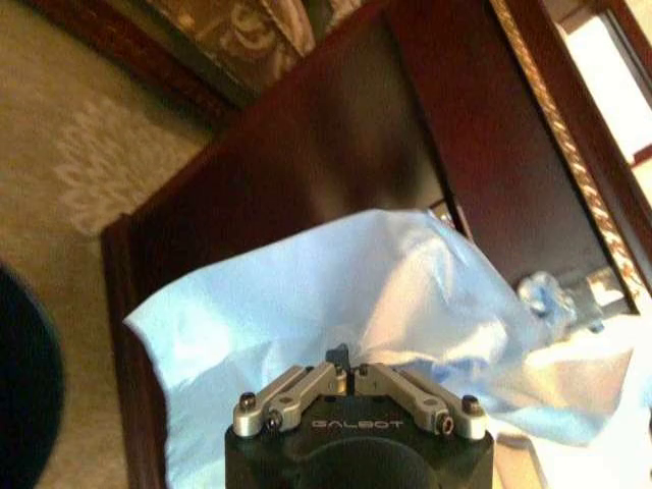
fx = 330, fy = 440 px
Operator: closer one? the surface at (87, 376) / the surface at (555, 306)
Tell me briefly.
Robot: Going with the surface at (555, 306).
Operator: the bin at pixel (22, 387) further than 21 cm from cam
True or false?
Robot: True.
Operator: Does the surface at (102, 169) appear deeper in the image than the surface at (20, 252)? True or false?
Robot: True.
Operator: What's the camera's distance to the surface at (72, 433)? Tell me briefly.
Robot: The camera is 54.1 cm from the surface at (72, 433).
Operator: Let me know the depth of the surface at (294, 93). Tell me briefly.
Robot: About 55.2 cm.
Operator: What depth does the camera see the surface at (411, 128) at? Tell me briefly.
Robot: Maybe 47.7 cm.
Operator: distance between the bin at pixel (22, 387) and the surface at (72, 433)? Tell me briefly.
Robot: Just about 24.7 cm.
